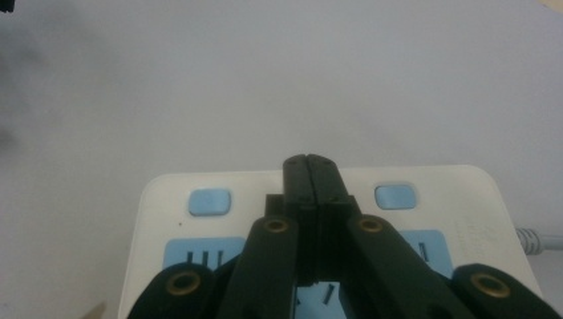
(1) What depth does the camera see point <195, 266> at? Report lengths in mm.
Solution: 60
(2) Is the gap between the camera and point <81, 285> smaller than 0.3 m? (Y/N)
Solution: Y
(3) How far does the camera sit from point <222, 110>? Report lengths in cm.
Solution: 19.0
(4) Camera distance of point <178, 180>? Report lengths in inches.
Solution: 5.3
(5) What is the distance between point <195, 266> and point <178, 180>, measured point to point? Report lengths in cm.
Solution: 8.2
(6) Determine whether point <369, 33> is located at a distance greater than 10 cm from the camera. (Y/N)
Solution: Y
